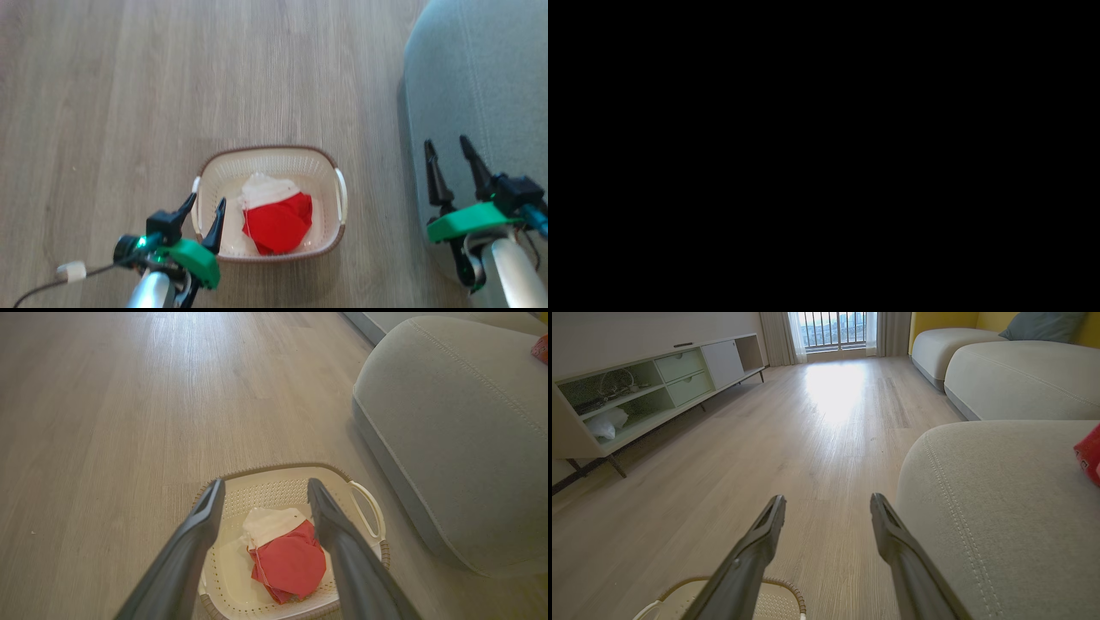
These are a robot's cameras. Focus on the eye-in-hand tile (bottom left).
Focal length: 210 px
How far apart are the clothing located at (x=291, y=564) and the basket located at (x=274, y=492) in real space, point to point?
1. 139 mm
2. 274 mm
1.
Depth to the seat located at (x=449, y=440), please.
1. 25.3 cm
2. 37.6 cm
2.
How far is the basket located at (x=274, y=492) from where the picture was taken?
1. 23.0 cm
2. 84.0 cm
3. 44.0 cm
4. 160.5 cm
3.
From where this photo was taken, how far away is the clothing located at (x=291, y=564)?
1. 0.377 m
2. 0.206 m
1.
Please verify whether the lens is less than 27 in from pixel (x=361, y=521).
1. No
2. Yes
2.
